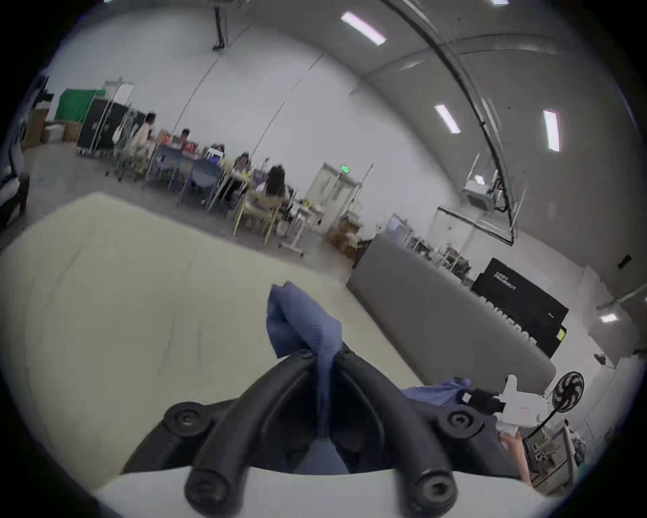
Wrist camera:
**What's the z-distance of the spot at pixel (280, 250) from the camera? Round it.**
3.1 meters.

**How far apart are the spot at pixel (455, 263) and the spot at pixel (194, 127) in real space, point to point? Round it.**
9.9 meters.

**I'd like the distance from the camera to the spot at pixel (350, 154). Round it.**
5.7 meters.

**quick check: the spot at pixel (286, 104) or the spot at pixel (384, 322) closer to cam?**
The spot at pixel (384, 322).

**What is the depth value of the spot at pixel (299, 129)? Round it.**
4.8 meters.

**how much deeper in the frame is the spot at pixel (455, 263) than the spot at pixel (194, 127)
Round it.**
2.7 meters.

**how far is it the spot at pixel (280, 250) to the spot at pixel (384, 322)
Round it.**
2.3 meters.

